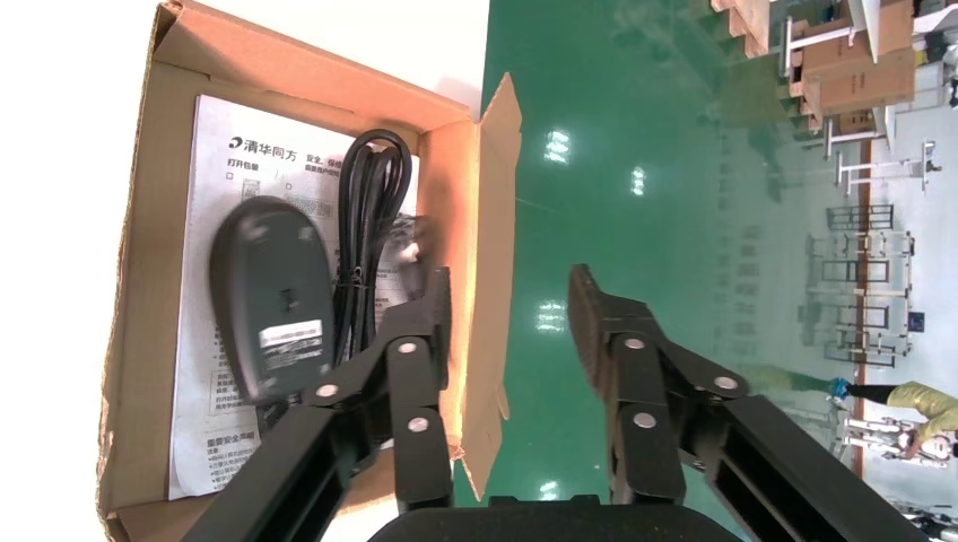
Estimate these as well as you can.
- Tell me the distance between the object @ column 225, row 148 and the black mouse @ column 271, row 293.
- Approximately 0.083 metres.
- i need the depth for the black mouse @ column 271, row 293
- Approximately 0.264 metres.
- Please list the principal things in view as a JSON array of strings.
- ["open cardboard box", "computer mouse", "bundled black cable", "printed paper", "robotic gripper", "white surface", "green floor", "background cardboard boxes", "person"]
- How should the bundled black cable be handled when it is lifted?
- Grasp the whole bundle gently around its middle so that the loops remain together.
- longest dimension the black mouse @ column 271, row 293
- Approximately 0.110 metres.
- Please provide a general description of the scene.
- A dark robotic gripper with two fingers is positioned at an open cardboard box that holds printed paper, a computer mouse and a bundled black cable. The box rests on a white surface above a glossy green floor. In the background, which appears turned on its side, there are cardboard boxes, furniture and a person.
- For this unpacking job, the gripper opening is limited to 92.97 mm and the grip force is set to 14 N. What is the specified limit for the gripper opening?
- 92.97 mm
